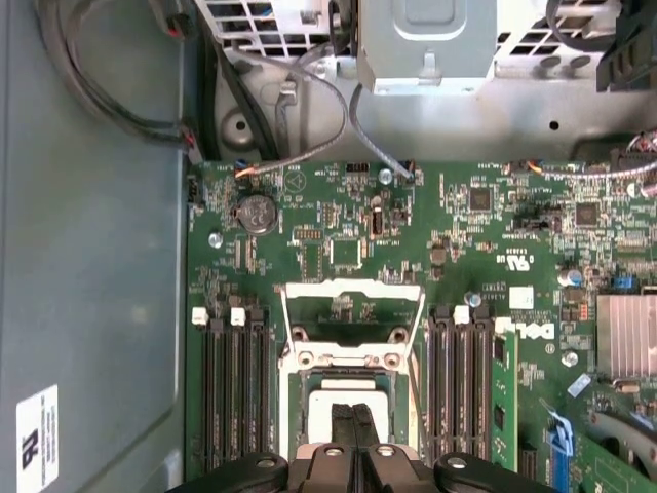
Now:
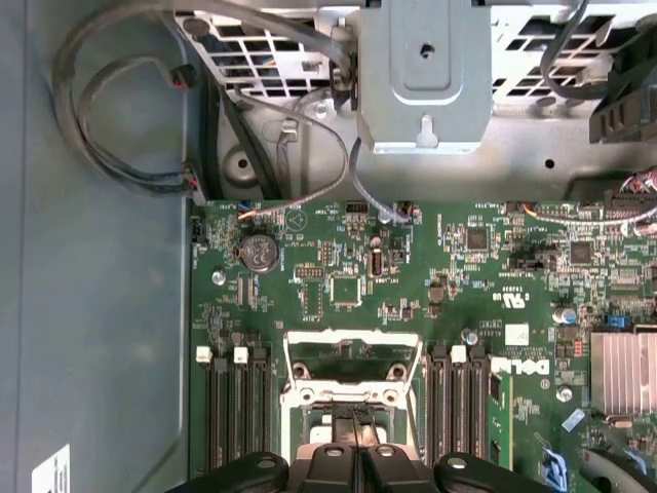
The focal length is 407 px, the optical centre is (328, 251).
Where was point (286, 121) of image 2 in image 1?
[285, 83]
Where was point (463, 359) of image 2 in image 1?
[466, 321]
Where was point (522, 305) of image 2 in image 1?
[526, 267]
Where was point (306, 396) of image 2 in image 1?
[305, 361]
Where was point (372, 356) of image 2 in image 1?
[372, 321]
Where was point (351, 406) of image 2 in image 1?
[351, 370]
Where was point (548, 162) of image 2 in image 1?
[553, 124]
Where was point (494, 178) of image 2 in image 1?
[497, 140]
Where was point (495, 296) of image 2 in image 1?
[499, 258]
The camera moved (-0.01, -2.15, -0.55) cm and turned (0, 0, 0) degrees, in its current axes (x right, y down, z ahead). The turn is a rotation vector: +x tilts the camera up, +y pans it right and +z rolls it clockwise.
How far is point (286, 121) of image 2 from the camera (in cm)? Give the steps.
Match in image 1: (285, 83)
Lens distortion: small
Without the rotation = (285, 83) rotated by (0, 0, 0) degrees = (285, 83)
Parallax in y = 83 - 121 = -38 px
Pixels from centre = 83 - 251 = -168 px
Depth = (focal length * move down - pixels from centre * move ahead) / parallax = (407 * (-2.15) - (-168) * (-0.55)) / (-38) = (-875.05 - 92.4) / (-38) = -967.45 / (-38) = 25.5 cm
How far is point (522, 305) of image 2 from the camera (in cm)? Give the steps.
Match in image 1: (526, 267)
Lens distortion: small
Without the rotation = (526, 267) rotated by (0, 0, 0) degrees = (526, 267)
Parallax in y = 267 - 305 = -38 px
Pixels from centre = 267 - 251 = 16 px
Depth = (focal length * move down - pixels from centre * move ahead) / parallax = (407 * (-2.15) - 16 * (-0.55)) / (-38) = (-875.05 - (-8.8)) / (-38) = -866.25 / (-38) = 22.8 cm
